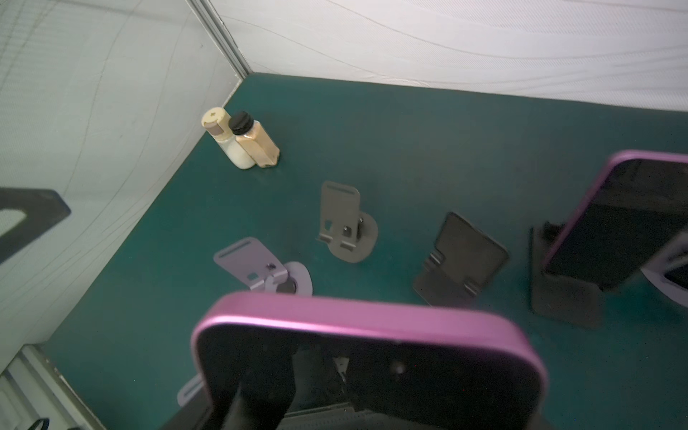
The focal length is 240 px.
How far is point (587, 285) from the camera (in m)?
0.293
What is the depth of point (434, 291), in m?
0.329
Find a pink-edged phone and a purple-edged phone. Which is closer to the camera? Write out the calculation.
Pink-edged phone: at (448, 368), depth ≈ 4.6 cm
Purple-edged phone: at (629, 215), depth ≈ 20.7 cm
Compare the depths: 4.6 < 20.7
Answer: pink-edged phone
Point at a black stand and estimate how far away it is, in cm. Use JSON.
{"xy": [564, 299], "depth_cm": 29.2}
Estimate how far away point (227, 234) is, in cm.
46.2
